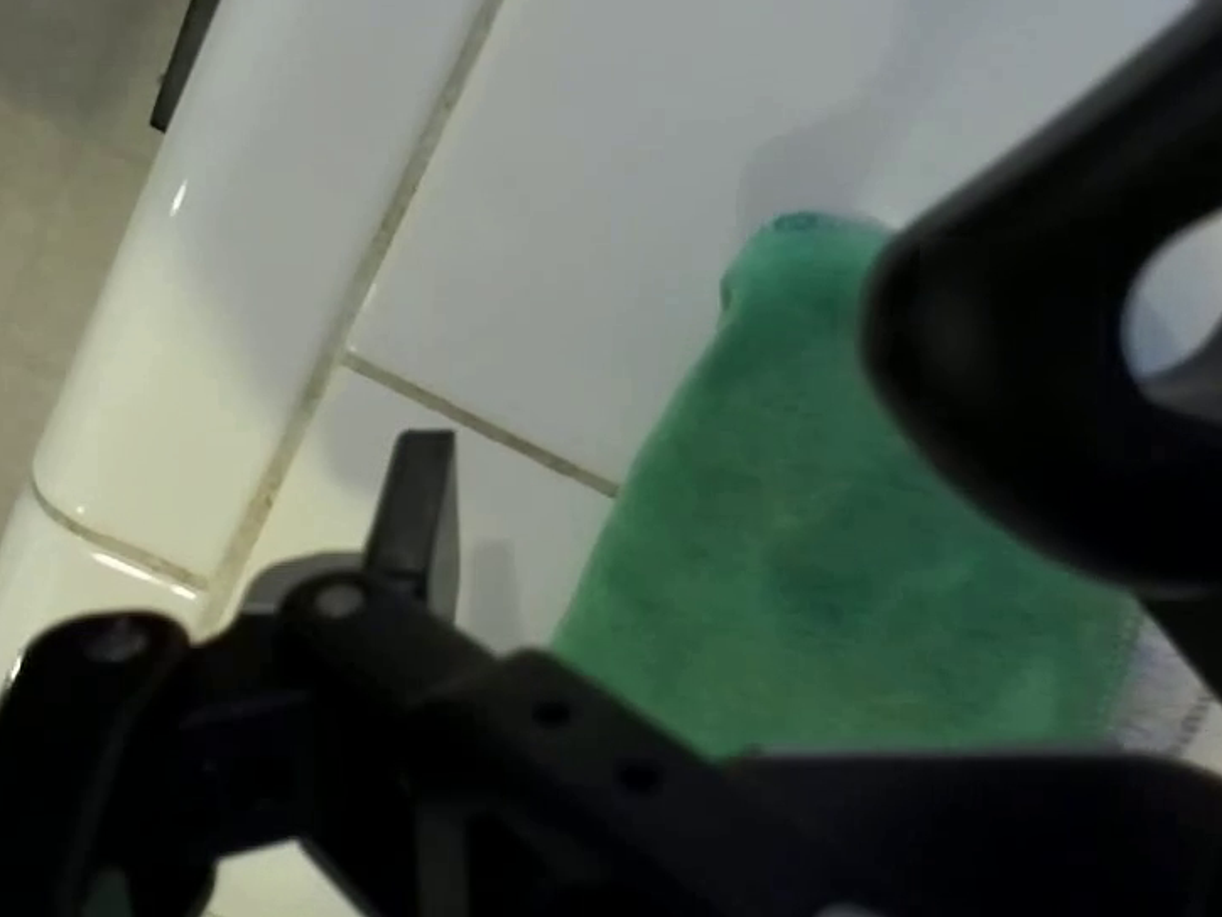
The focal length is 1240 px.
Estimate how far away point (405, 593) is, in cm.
11.7
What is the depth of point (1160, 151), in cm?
8.1
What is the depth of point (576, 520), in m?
0.214
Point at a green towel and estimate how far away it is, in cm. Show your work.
Pixel: (807, 612)
Opposite edges: (658, 426), (1126, 655)
Span in the image = √((1126 - 658)² + (655 - 426)²) = 521 px
Real span ≈ 8.5 cm
Depth = focal length · real span / span in the image = 1240 · 8.5 / 521 = 20.2 cm
